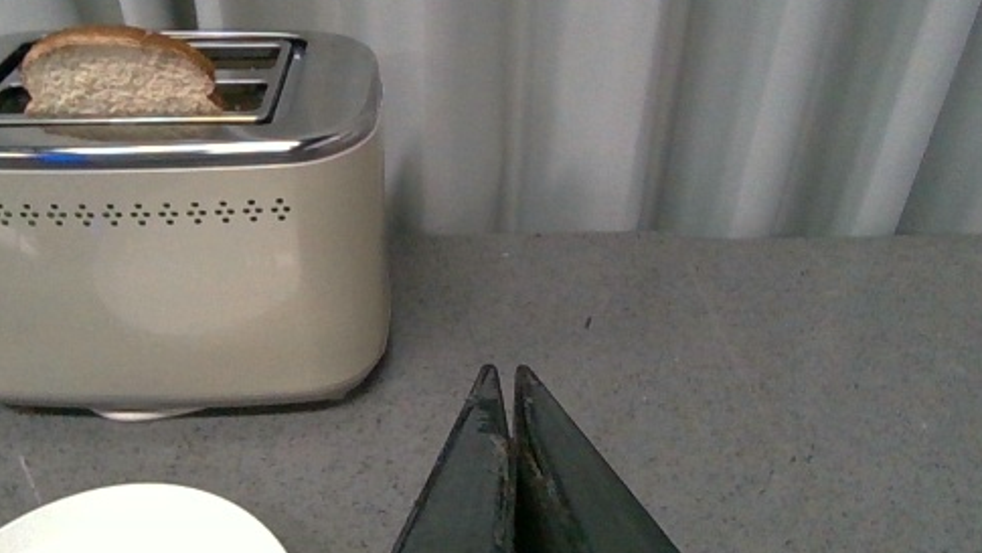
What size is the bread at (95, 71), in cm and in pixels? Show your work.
True span ≈ 9.2 cm
Endpoints: (21, 71), (213, 71)
Span in pixels = 213 − 21 = 192 px
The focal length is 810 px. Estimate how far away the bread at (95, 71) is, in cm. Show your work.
Depth = focal length × true span / span in pixels = 810 × 9.2 / 192 = 38.8 cm
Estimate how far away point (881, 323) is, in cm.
54.7
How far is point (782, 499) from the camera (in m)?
0.422
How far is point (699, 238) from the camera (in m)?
0.644
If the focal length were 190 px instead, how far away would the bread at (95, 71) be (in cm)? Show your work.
Depth = focal length × true span / span in pixels = 190 × 9.2 / 192 = 9.1 cm
